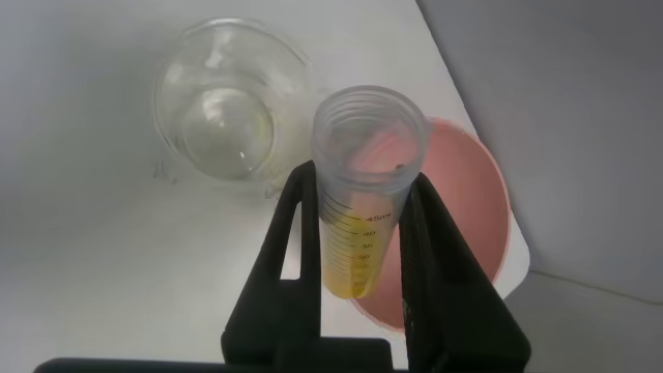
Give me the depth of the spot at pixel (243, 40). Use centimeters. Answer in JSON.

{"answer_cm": 25.9}

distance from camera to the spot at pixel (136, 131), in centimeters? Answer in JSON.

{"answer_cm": 23.4}

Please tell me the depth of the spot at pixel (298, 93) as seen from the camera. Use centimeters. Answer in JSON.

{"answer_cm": 27.5}

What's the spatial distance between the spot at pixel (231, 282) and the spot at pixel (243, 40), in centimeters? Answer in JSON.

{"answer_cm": 18.7}

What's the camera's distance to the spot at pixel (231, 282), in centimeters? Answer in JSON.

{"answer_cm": 25.9}

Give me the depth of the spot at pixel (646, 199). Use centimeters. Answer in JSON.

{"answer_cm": 24.3}

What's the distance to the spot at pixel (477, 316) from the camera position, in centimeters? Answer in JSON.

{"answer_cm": 7.1}

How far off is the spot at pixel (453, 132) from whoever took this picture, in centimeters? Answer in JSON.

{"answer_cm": 24.5}

